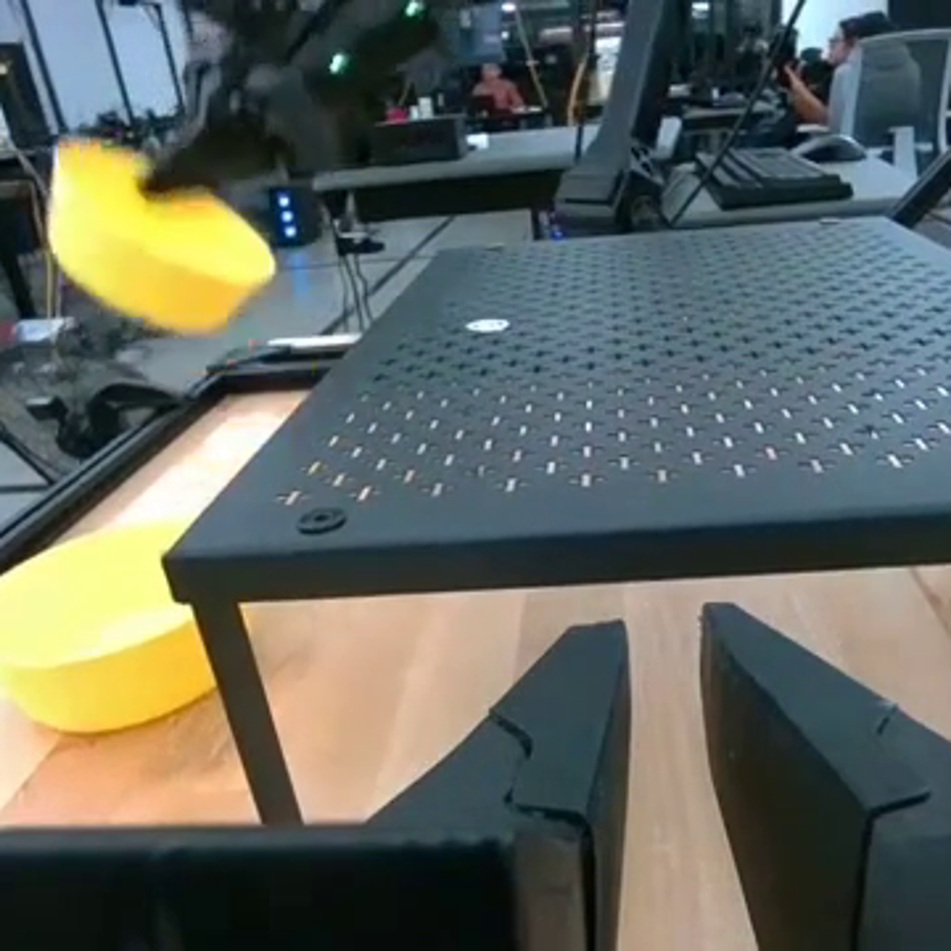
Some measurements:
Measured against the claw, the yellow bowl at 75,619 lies left.
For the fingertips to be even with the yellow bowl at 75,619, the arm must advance 11 inches.
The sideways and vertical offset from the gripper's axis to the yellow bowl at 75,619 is 10 inches to the left and 6 inches down.
